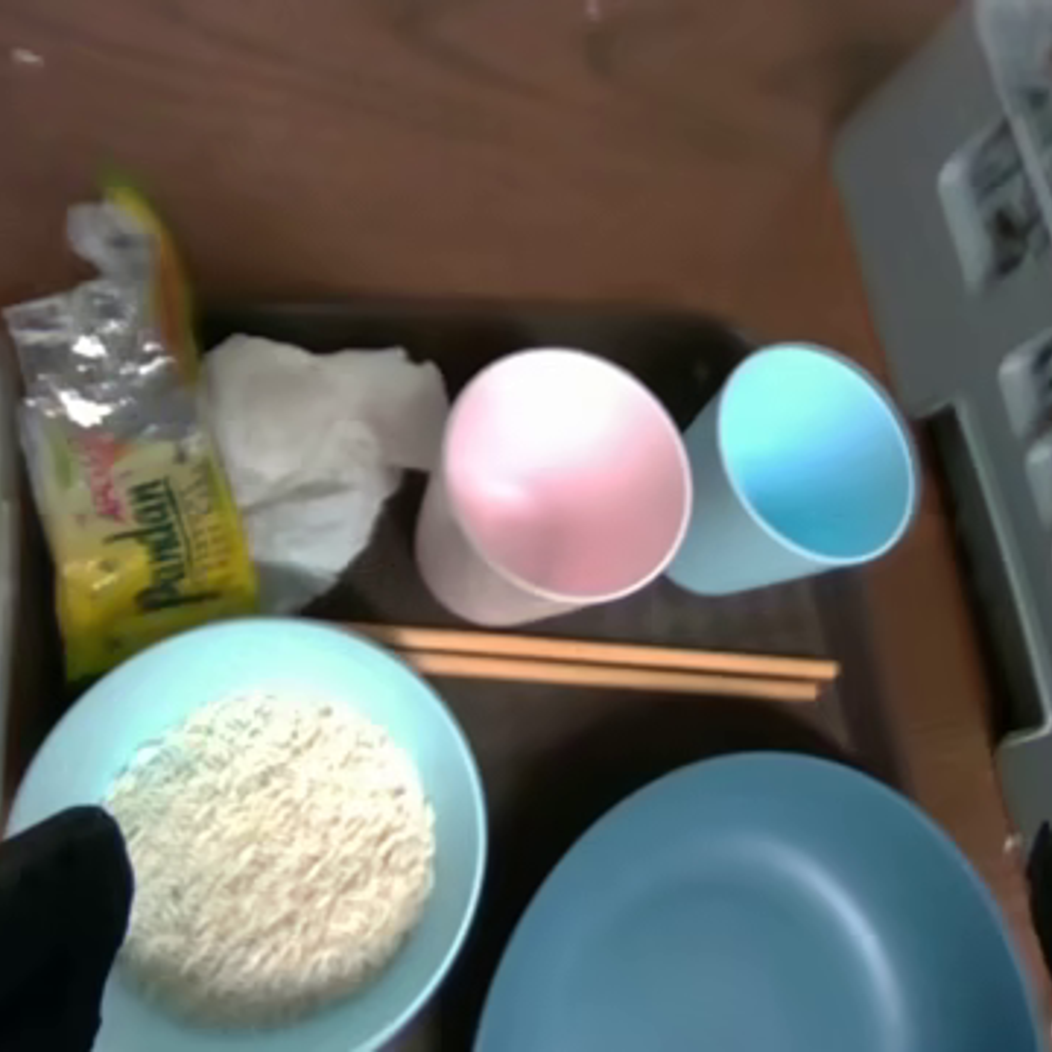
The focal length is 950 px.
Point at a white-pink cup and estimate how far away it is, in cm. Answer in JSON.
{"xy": [559, 495], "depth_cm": 32.1}
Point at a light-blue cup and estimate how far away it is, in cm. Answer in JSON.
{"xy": [799, 448], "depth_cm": 34.7}
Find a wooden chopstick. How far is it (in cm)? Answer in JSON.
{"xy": [448, 641], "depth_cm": 32.6}
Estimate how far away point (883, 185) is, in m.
0.46
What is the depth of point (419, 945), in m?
0.27
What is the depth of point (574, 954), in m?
0.30
